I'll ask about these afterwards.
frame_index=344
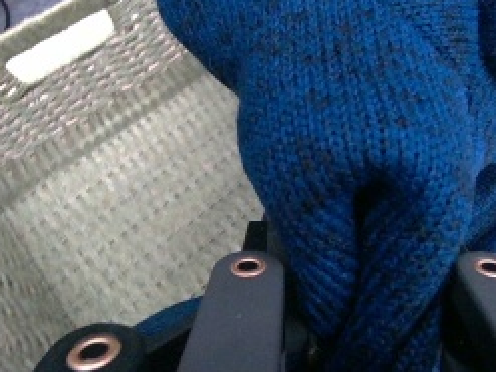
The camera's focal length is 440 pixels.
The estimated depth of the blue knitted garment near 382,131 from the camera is 6.7 cm.
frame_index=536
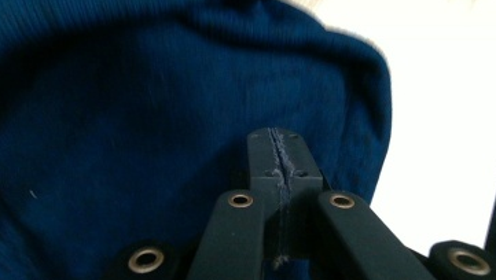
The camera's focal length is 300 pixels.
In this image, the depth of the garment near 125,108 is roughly 14.2 cm.
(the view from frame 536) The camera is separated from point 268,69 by 16.2 cm.
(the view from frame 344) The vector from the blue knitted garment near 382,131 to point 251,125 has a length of 2.3 cm.
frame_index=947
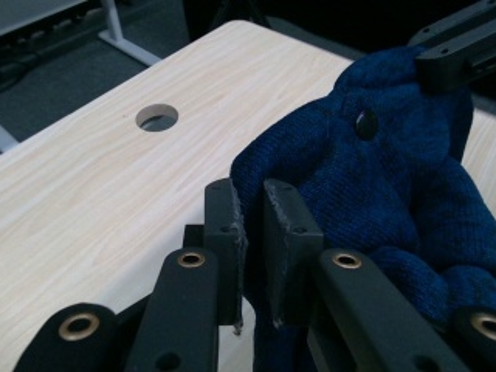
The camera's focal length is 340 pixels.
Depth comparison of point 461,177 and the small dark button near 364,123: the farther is point 461,177.
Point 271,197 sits 9.0 cm from the camera.
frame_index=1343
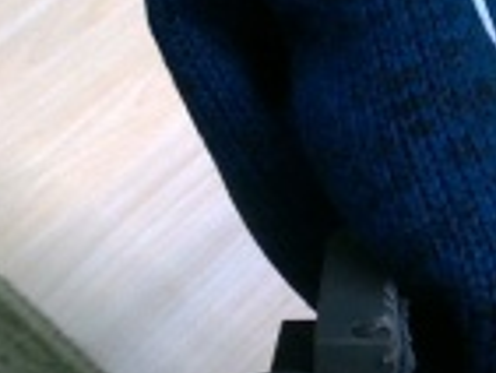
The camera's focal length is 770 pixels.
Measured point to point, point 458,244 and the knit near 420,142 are 1.2 cm apart.
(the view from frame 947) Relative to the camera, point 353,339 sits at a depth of 5.6 cm.
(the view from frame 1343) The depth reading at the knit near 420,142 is 8.3 cm.
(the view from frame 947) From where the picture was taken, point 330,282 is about 6.5 cm away.
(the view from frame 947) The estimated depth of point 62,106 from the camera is 138.1 cm.
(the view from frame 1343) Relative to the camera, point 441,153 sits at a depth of 8.2 cm.
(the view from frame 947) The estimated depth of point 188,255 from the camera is 7.3 cm.
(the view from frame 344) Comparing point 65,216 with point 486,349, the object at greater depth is point 65,216.
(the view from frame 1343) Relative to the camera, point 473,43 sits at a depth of 8.4 cm.
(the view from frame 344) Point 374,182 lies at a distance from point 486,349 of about 2.9 cm.
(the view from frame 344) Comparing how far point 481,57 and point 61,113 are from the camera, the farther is point 61,113.
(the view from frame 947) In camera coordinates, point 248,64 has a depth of 46.1 cm.
